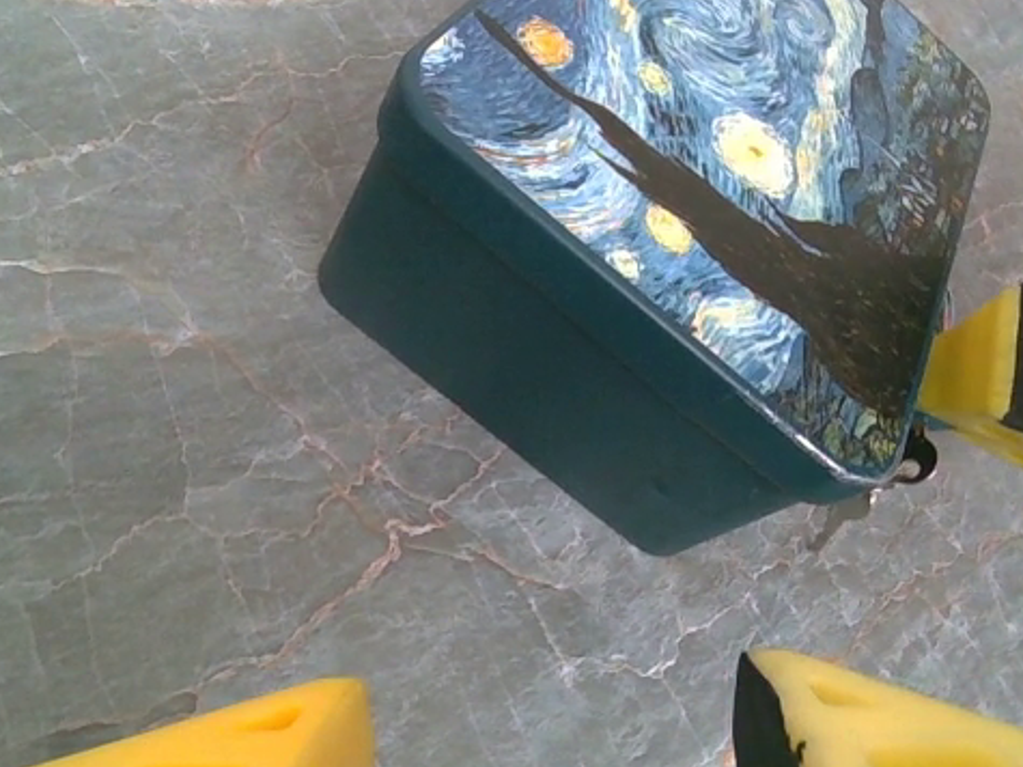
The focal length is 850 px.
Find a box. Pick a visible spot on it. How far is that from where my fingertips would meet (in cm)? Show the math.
Where the fingertips would meet: at (551, 697), depth ≈ 9.4 cm
Box: at (653, 220), depth ≈ 17.0 cm
Ahead = object depth - fingertip depth = 17.0 - 9.4 = 7.6 cm
Right of the fingertips ≈ 2.1 cm
Down from the fingertips ≈ -6.7 cm
Distance = sqrt(ahead^2 + right^2 + down^2) = sqrt(7.6^2 + 2.1^2 + (-6.7)^2) = 10.3 cm
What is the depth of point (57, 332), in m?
0.182
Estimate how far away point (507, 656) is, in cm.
19.9
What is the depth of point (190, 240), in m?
0.205
